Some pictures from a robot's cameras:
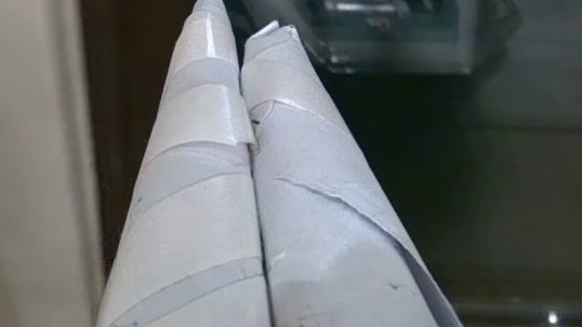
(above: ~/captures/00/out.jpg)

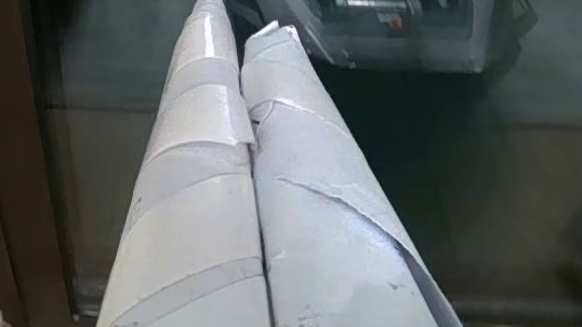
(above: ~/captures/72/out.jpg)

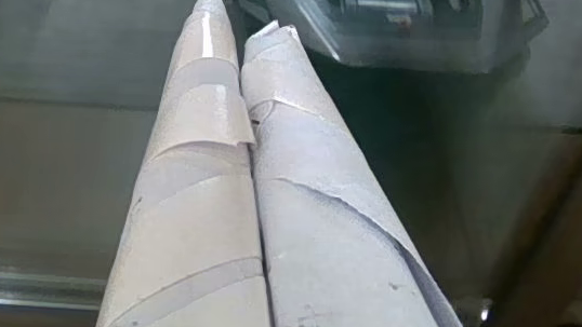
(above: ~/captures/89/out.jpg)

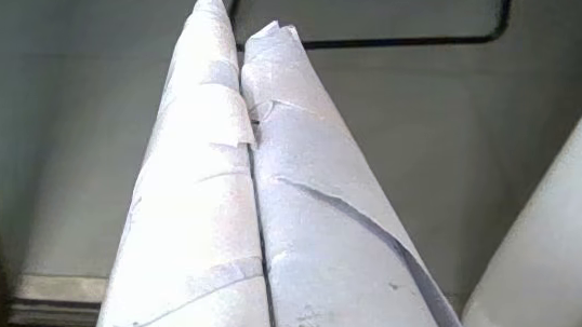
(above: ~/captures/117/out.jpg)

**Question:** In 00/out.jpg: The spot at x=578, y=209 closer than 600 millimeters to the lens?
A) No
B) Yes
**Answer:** A)

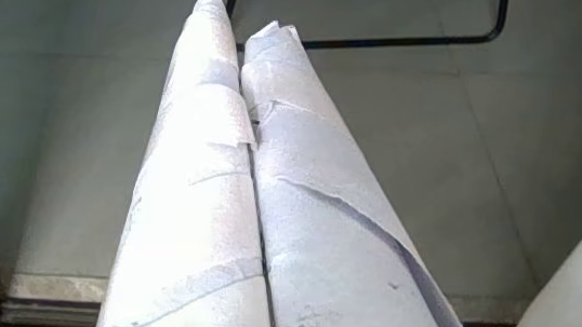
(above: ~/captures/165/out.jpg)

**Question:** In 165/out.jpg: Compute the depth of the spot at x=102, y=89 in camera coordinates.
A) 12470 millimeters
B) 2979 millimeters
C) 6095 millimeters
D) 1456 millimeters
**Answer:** D)

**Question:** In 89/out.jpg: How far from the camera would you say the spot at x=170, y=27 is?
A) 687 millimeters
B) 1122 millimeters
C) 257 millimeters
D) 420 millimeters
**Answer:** A)

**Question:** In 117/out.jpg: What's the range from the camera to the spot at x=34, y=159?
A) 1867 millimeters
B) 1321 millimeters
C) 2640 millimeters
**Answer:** B)

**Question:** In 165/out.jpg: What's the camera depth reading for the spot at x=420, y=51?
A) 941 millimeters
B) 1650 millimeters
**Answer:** B)

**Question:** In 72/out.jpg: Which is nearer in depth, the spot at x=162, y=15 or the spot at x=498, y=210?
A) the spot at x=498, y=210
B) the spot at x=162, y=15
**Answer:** B)

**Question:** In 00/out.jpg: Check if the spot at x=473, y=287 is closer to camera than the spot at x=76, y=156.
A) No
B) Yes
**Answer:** A)

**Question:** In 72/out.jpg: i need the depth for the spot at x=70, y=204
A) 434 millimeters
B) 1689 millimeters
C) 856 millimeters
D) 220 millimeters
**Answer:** C)

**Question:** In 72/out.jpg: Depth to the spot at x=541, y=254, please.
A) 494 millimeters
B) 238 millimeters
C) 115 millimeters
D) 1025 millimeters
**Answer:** D)

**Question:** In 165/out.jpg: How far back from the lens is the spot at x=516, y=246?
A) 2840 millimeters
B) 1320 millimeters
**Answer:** B)

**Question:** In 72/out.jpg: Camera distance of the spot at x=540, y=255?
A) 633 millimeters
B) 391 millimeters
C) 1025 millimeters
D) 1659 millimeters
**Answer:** C)

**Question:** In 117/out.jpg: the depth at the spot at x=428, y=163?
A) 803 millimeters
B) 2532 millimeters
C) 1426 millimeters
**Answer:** C)

